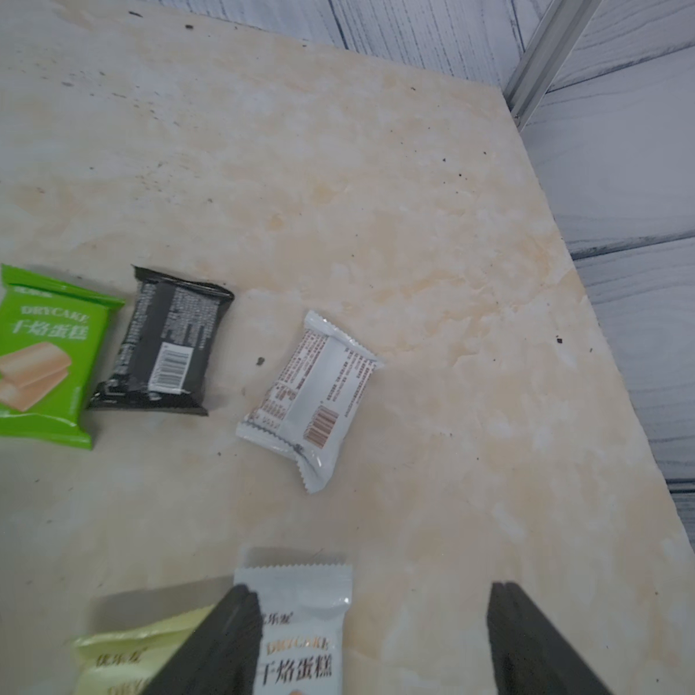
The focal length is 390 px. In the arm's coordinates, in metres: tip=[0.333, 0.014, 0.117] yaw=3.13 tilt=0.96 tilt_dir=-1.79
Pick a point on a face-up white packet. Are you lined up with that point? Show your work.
Face-up white packet: pixel (311, 625)
Going straight down, the gripper lands at: (318, 580)
Offset right in the image ≈ -0.002 m
Offset up in the image ≈ -0.016 m
Image right, in the arm's axes = (cos(yaw), sin(yaw)) = (cos(3.13), sin(3.13)) = (-1.000, 0.012)
Image up, in the arm's axes = (-sin(yaw), cos(yaw)) = (-0.012, -1.000)
Move = offset right × image right + offset up × image up = -0.002 × (-1.000, 0.012) + (-0.016) × (-0.012, -1.000) = (0.002, 0.016) m
Target = tip + move = (0.333, 0.014) + (0.002, 0.016) = (0.335, 0.030) m
Distance to move = √(0.002² + 0.016²) = 0.016 m
Lined up (within 0.02 m)? 0.016 < 0.02, so yes
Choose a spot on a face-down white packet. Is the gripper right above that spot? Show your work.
Face-down white packet: pixel (311, 398)
Going straight down, the gripper lands at: (318, 580)
Offset right in the image ≈ -0.010 m
Offset up in the image ≈ 0.081 m
Image right, in the arm's axes = (cos(yaw), sin(yaw)) = (cos(3.13), sin(3.13)) = (-1.000, 0.012)
Image up, in the arm's axes = (-sin(yaw), cos(yaw)) = (-0.012, -1.000)
Move = offset right × image right + offset up × image up = -0.010 × (-1.000, 0.012) + 0.081 × (-0.012, -1.000) = (0.009, -0.081) m
Target = tip + move = (0.333, 0.014) + (0.009, -0.081) = (0.342, -0.067) m
Distance to move = √(0.009² + (-0.081)²) = 0.081 m
Lined up (within 0.02 m)? 0.081 ≥ 0.02, so no
